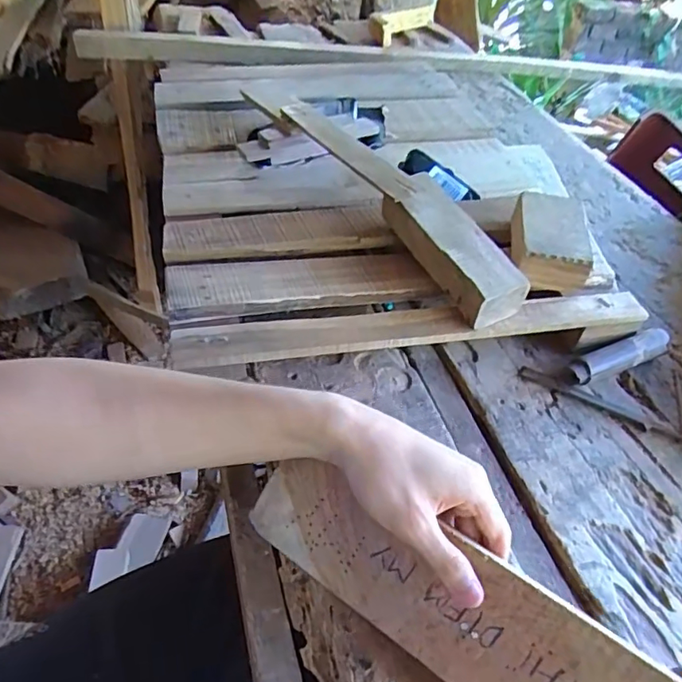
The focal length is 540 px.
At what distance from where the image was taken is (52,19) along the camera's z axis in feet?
5.094

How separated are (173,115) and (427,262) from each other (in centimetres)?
50.0

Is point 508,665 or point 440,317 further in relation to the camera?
point 440,317

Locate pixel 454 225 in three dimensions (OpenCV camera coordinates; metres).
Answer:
(0.114, -0.109, 0.557)

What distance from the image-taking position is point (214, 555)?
22.62 inches

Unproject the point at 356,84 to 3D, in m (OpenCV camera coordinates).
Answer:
(0.026, -0.396, 0.931)

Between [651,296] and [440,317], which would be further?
[651,296]

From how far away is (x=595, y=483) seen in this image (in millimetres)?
448

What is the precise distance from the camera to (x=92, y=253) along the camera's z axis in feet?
5.369

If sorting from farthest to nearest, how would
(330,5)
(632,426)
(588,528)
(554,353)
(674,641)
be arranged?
(330,5) → (554,353) → (632,426) → (588,528) → (674,641)

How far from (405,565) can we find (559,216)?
40.8 cm

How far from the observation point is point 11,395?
1.058 feet

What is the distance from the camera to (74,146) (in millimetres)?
1628

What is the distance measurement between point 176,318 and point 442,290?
25.8 cm

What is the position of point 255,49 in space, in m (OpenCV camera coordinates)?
(-0.158, -0.533, 1.115)

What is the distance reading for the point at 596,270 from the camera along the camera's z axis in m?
0.582

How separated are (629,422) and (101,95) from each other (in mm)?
1491

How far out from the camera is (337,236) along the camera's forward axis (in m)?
0.603

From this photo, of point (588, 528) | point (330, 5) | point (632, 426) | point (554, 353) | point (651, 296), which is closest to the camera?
point (588, 528)

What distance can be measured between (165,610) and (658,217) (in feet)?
2.655

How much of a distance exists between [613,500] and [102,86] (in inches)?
60.33

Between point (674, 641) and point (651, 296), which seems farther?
point (651, 296)

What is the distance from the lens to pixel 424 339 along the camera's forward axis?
1.679 feet
